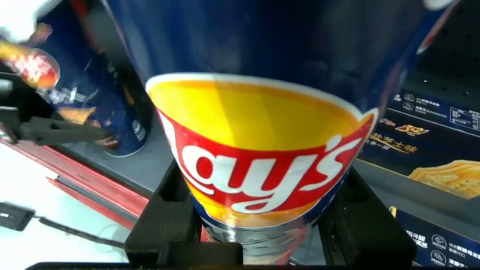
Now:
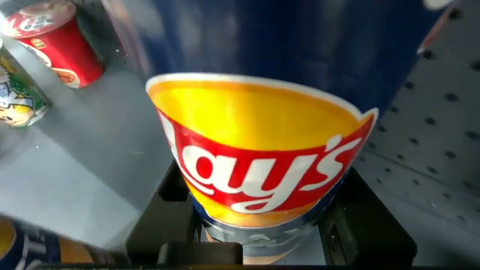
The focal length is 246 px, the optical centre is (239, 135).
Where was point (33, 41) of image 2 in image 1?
out of view
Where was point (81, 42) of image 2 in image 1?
out of view
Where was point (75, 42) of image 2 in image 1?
out of view
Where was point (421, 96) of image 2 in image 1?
out of view
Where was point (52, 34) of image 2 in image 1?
out of view
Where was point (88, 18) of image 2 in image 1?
out of view
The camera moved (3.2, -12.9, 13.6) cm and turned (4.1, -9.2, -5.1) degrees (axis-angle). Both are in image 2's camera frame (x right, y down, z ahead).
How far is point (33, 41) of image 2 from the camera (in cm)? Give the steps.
Match in image 1: out of view, so can't triangulate
Depth by eye ≈ 32.2 cm
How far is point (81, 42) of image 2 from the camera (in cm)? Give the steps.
Match in image 1: out of view, so can't triangulate
Depth by eye ≈ 36.3 cm
